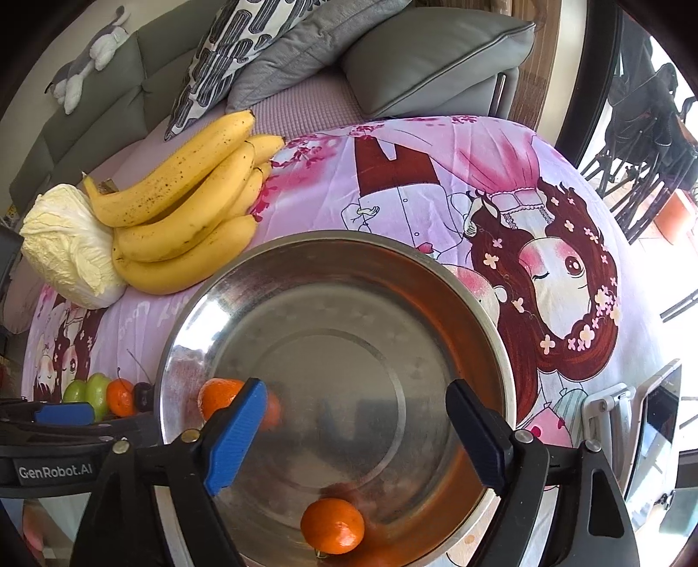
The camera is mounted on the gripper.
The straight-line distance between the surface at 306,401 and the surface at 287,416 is 17 millimetres.
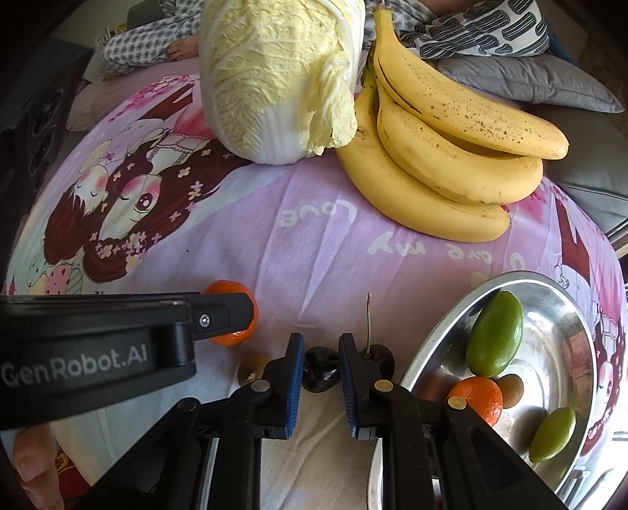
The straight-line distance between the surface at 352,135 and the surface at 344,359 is 112 millimetres.
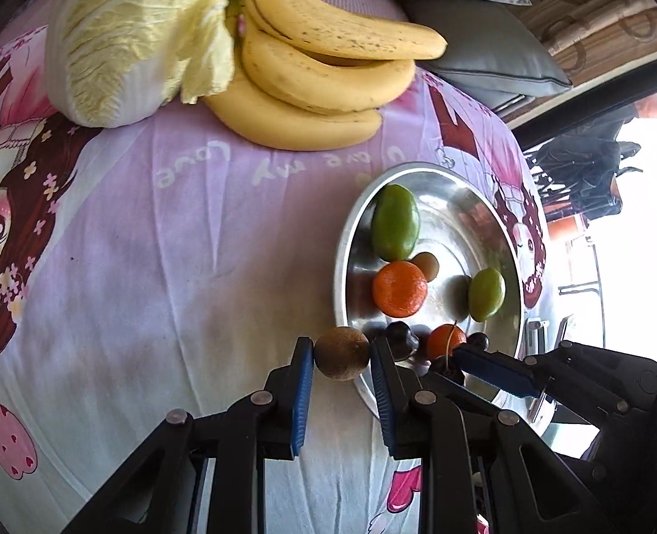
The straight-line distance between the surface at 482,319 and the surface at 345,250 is 167 millimetres.
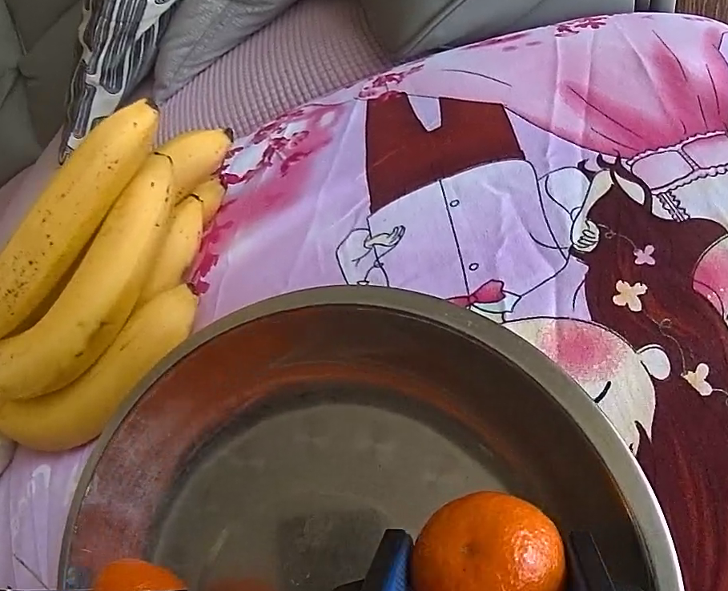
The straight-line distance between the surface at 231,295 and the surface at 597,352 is 181 millimetres.
